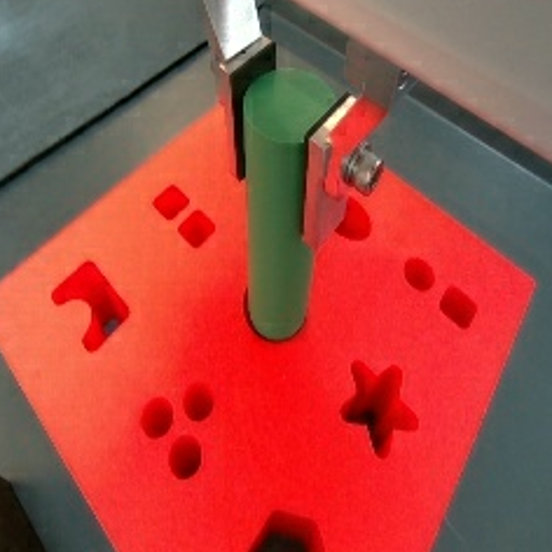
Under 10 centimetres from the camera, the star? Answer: No.
